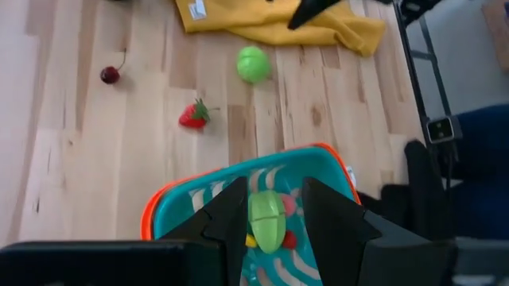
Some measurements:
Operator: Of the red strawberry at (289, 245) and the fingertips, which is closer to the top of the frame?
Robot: the fingertips
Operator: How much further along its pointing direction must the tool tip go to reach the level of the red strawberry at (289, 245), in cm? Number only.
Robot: 17.8
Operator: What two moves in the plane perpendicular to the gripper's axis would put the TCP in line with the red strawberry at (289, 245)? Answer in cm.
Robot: right 3.3; down 18.4
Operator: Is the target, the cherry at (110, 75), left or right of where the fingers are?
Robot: left
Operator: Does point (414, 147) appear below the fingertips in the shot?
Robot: no
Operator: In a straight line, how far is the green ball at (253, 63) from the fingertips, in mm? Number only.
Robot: 295
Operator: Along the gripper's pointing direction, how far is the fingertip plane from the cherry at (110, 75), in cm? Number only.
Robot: 22.9
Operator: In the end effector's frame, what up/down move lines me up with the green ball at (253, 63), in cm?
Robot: up 4.0
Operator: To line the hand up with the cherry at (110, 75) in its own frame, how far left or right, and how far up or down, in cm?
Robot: left 19.1; up 2.9
